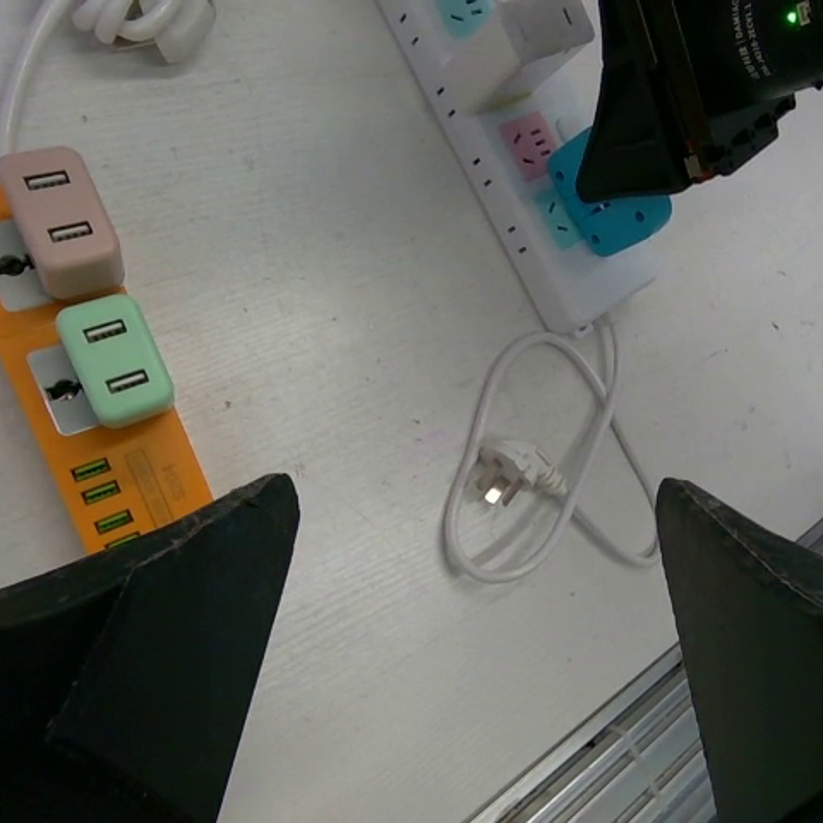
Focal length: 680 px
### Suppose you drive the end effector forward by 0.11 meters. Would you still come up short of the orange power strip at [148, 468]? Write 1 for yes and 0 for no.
0

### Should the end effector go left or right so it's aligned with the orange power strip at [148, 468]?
left

